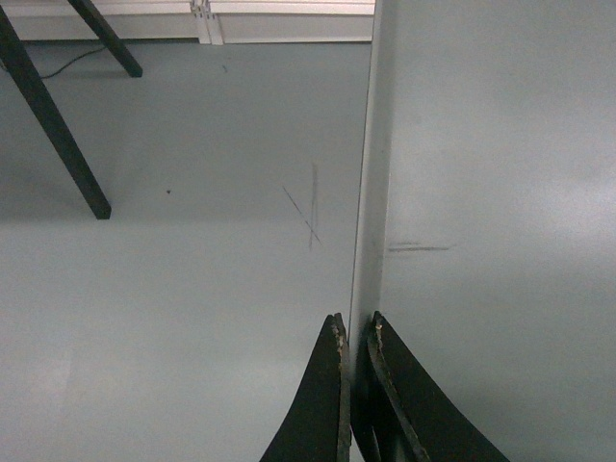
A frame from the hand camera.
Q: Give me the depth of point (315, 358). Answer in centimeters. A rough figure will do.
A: approximately 8 cm
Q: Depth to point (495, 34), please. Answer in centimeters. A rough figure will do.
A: approximately 12 cm
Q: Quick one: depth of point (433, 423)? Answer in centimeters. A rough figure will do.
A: approximately 6 cm
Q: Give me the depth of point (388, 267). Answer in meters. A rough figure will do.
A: approximately 0.11 m
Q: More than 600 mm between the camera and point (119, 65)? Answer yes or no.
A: yes
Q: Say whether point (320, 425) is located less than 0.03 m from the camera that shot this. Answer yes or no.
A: no
